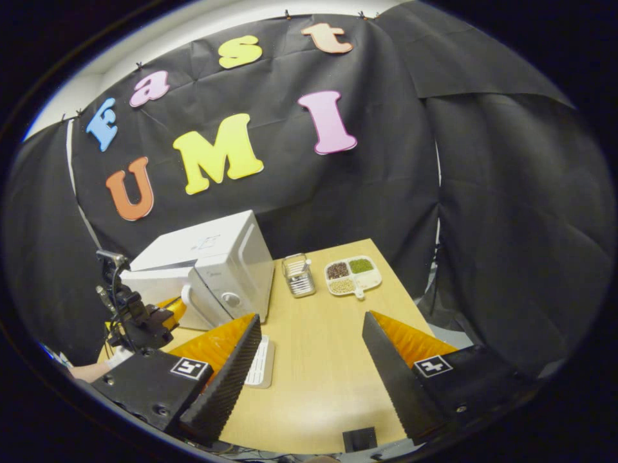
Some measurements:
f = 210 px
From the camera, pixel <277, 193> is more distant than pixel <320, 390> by 52.5 centimetres.
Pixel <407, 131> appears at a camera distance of 72.1 centimetres.
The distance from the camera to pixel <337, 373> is 32.1 centimetres.
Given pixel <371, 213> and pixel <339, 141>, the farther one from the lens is pixel <371, 213>.
